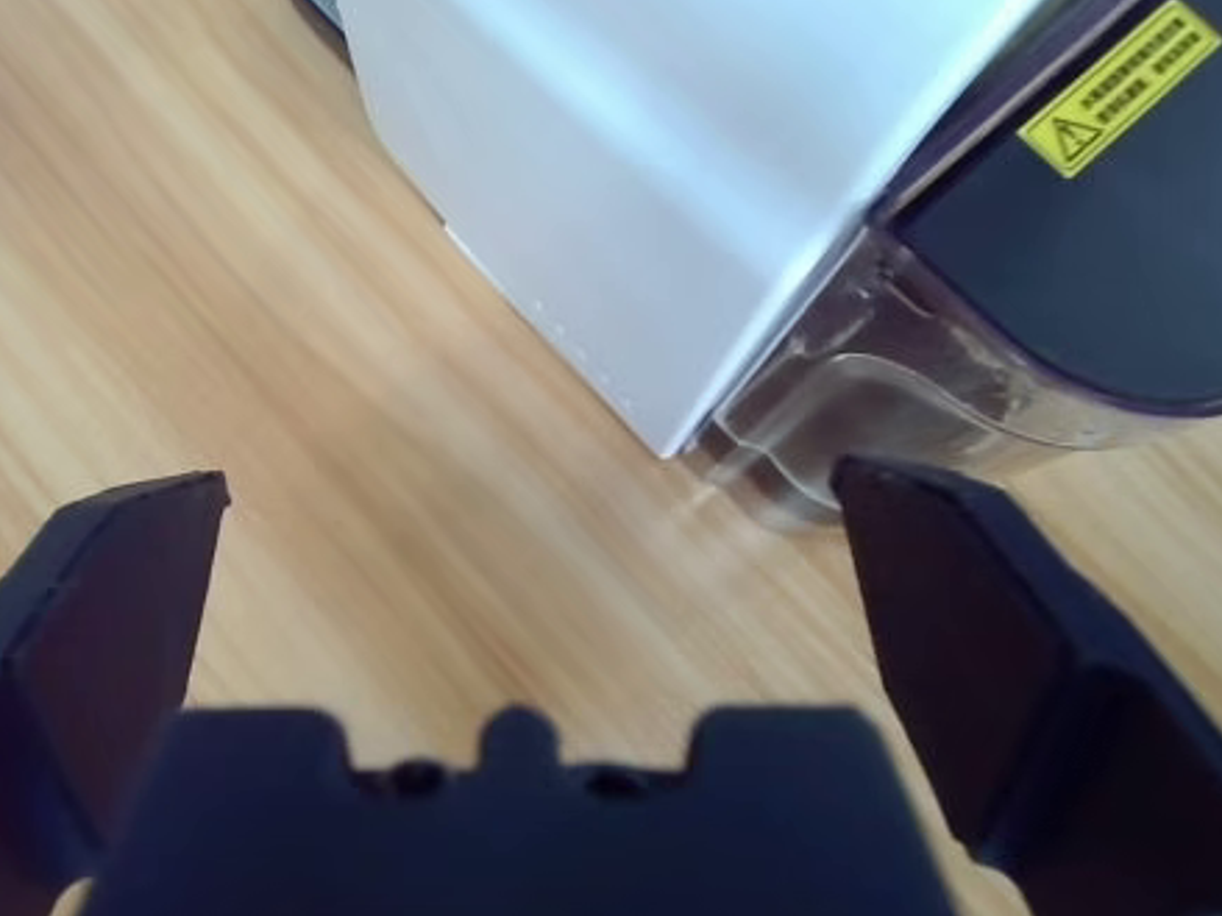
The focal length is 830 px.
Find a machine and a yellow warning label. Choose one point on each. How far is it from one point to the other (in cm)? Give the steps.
Machine: pixel (716, 59), depth ~ 14.5 cm
Yellow warning label: pixel (1120, 87), depth ~ 14.8 cm
Offset in the image plane ~ 7.4 cm
Depth offset = 14.8 - 14.5 = 0.3 cm
Straight-line distance = sqrt(offset in the image plane**2 + depth offset**2) = sqrt(7.4**2 + 0.3**2) = 7.4 cm
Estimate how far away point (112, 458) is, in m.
0.308
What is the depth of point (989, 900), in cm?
27.2
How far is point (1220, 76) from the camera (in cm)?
14.8
